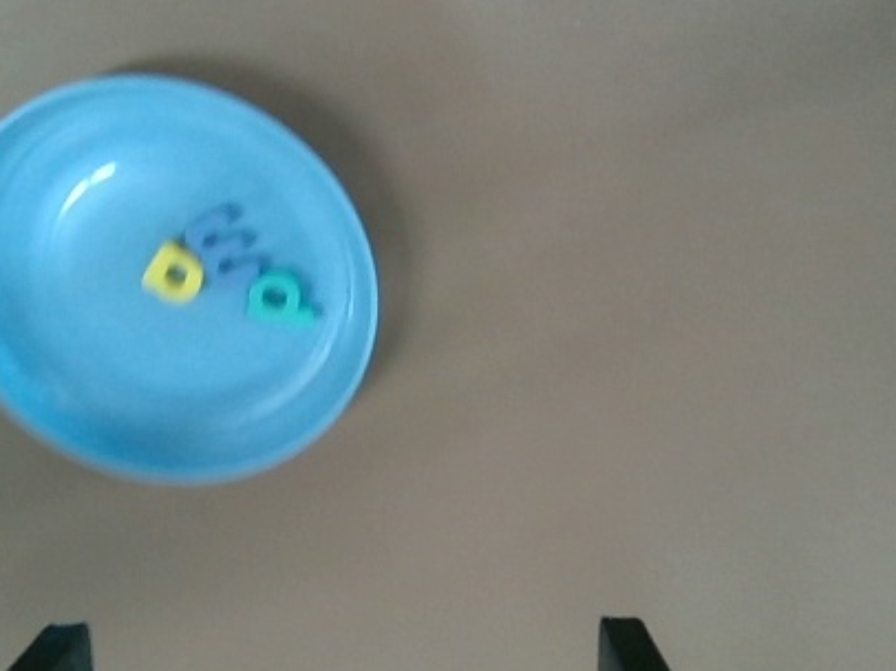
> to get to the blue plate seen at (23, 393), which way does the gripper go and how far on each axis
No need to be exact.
17 centimetres left / 0 centimetres up / 25 centimetres forward
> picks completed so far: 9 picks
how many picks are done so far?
9 picks are done so far.
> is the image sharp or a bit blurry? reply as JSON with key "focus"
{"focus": "a bit blurry"}
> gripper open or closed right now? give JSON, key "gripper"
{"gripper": "open"}
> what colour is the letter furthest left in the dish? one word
Yellow
